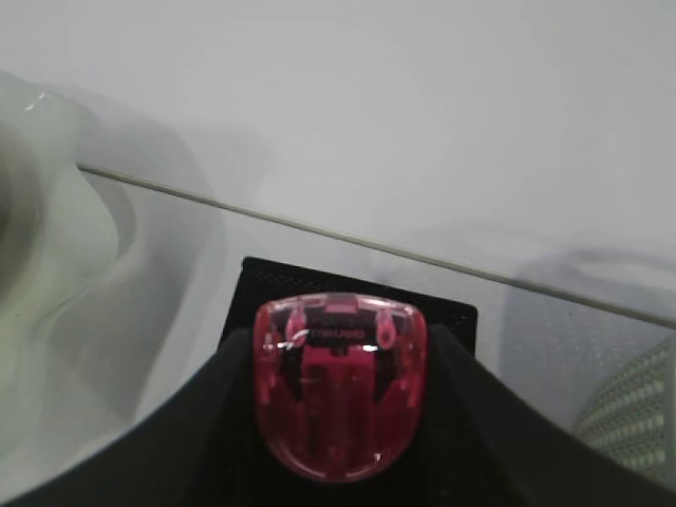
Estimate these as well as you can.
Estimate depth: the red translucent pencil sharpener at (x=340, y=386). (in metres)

Somewhere near 0.103 metres.

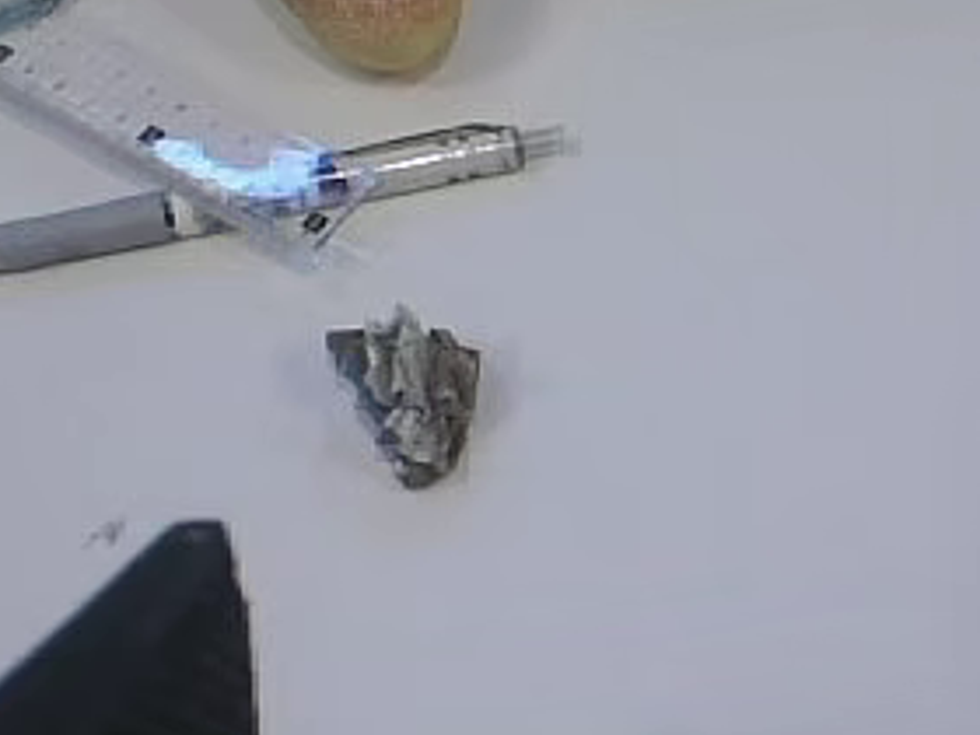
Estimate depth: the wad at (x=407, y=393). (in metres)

Somewhere near 0.359 metres.

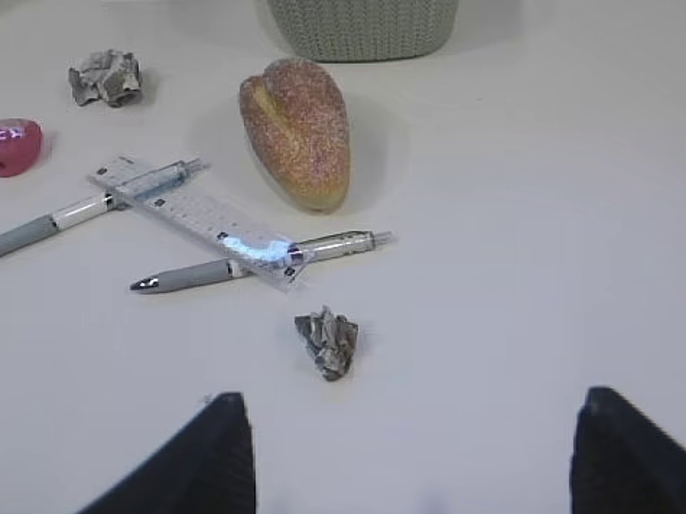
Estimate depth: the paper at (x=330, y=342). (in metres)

Somewhere near 0.360 metres.

